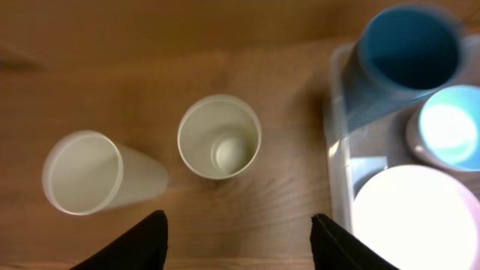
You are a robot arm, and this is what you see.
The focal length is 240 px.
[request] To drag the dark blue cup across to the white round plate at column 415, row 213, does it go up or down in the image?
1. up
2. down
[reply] 2
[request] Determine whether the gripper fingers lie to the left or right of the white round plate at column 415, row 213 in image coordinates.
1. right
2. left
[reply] 2
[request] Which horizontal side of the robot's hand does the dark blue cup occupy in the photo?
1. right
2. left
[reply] 1
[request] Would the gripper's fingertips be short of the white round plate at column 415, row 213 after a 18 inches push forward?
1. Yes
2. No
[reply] 2
